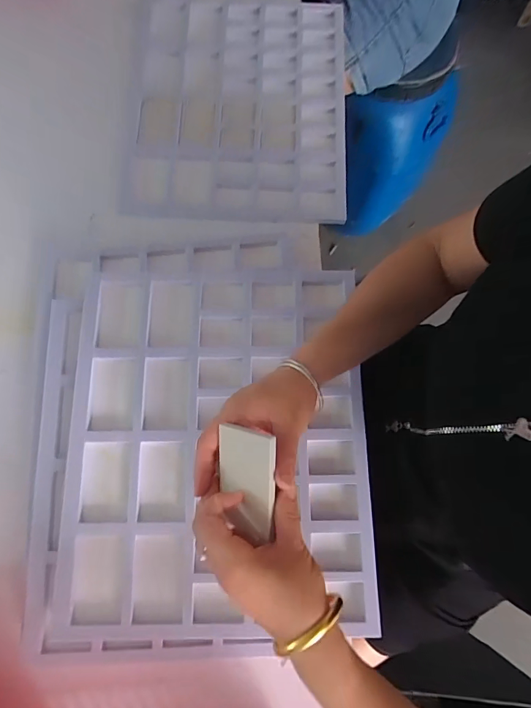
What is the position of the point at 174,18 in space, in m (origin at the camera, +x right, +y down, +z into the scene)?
(-0.160, -0.578, 0.753)

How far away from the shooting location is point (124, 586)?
42.7cm

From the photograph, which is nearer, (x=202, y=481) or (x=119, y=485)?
(x=202, y=481)

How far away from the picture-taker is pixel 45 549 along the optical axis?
444 mm

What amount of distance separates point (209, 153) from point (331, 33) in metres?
0.308

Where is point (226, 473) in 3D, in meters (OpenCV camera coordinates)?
(-0.034, 0.103, 0.342)

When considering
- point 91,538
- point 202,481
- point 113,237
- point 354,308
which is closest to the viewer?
point 202,481

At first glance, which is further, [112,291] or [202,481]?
[112,291]

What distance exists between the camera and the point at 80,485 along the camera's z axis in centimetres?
45.9

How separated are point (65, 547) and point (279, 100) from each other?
70.8 cm

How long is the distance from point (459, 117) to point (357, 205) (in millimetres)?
826

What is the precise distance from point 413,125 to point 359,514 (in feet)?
3.167

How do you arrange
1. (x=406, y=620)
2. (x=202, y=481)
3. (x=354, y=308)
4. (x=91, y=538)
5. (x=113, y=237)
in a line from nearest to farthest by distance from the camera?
(x=202, y=481)
(x=354, y=308)
(x=91, y=538)
(x=406, y=620)
(x=113, y=237)

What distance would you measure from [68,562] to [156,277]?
13.89 inches

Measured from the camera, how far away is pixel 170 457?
1.536 ft

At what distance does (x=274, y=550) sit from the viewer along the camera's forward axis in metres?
0.294

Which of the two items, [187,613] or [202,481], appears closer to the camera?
[202,481]

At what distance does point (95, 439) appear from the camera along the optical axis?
1.540 feet

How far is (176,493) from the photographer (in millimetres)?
458

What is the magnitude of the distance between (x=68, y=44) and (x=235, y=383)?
32.21 inches

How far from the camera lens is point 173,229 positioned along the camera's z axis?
62.0 centimetres

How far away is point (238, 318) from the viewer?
523 mm

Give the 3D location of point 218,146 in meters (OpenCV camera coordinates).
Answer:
(-0.073, -0.314, 0.650)
